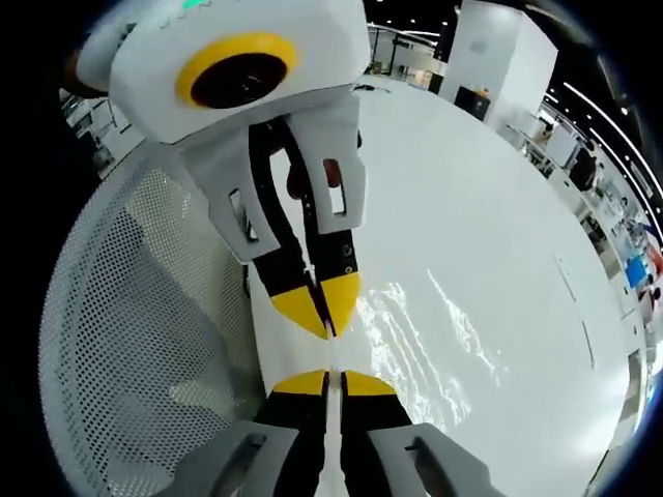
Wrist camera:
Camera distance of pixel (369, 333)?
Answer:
8 in
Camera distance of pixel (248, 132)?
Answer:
3 in
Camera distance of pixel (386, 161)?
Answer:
15 in
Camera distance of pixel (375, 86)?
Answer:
33 in
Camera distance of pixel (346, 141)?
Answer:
3 in
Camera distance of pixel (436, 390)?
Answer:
7 in
